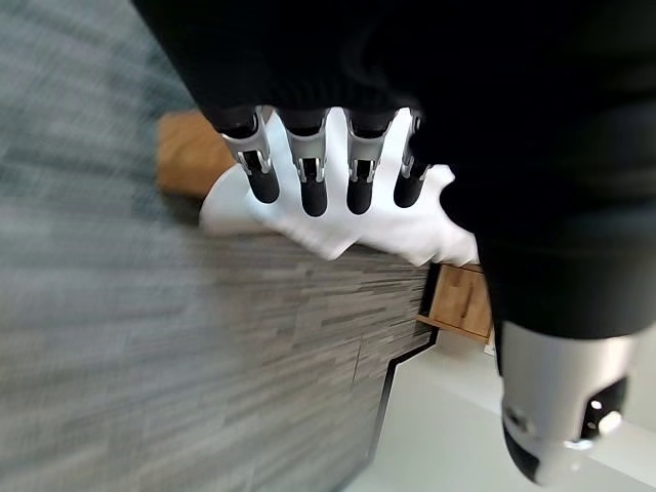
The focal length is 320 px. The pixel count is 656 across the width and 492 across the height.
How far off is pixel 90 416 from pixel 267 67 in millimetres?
757

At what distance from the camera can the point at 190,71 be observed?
70mm

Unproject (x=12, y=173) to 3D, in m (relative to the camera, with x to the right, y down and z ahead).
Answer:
(-0.444, -0.125, 0.438)

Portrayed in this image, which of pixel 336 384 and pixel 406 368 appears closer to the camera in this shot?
pixel 336 384

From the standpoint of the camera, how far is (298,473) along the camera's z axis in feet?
3.724

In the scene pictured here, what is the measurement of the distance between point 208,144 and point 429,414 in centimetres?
134.3

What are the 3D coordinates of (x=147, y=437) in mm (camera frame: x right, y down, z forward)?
(-402, 369, 686)

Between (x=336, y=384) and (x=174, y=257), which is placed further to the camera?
(x=336, y=384)

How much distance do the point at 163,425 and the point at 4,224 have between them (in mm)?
495

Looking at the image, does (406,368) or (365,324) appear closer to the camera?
(365,324)

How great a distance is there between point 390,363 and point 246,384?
769mm

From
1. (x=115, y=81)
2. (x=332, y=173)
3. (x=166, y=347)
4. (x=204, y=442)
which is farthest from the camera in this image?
(x=204, y=442)

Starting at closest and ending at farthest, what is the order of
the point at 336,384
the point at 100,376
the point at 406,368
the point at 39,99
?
the point at 39,99 < the point at 100,376 < the point at 336,384 < the point at 406,368

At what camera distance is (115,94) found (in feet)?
1.637

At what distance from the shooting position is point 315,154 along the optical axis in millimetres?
145

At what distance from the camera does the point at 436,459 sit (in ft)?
4.411

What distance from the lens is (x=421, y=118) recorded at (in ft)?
0.197

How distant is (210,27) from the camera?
0.058m

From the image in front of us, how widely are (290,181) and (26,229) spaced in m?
0.441

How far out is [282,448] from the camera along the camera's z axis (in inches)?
40.80

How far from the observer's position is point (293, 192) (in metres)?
0.298

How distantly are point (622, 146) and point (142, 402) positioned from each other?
81.0cm

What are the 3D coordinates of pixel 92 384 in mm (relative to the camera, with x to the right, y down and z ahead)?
(-439, 218, 581)
